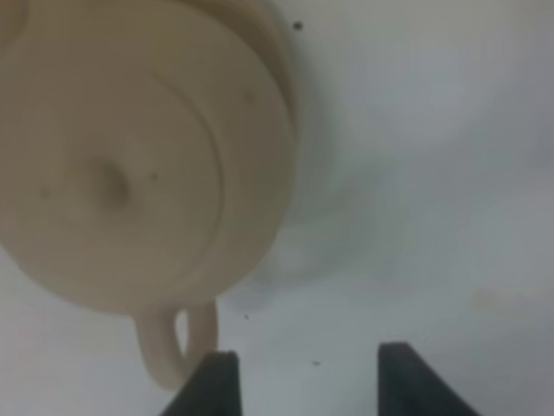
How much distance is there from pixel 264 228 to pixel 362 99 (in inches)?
2.62

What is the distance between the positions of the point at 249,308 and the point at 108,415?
0.246 ft

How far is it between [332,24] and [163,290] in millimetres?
101

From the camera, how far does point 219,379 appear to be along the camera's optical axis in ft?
0.34

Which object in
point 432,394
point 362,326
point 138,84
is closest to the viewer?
point 432,394

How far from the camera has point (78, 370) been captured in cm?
24.2

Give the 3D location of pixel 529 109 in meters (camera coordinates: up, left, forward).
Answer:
(0.033, -0.086, 0.211)

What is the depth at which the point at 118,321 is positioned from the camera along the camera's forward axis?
0.24 metres

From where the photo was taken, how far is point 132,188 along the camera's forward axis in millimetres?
152

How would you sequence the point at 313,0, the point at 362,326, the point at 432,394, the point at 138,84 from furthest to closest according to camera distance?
the point at 362,326
the point at 313,0
the point at 138,84
the point at 432,394

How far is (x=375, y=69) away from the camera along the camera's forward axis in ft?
0.67

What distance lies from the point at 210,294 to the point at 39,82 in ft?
0.23

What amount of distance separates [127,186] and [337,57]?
88mm

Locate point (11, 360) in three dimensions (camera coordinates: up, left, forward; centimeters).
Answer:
(-5.9, 10.3, 24.0)

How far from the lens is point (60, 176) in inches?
6.02

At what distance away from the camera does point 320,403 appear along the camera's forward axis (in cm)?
24.8

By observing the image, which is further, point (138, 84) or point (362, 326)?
point (362, 326)

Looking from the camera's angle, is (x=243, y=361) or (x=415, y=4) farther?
(x=243, y=361)

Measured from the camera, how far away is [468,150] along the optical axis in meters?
0.21

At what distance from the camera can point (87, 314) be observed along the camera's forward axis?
9.23 inches

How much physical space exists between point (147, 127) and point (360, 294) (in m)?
0.12

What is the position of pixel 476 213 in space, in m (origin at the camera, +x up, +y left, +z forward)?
(-0.002, -0.072, 0.223)
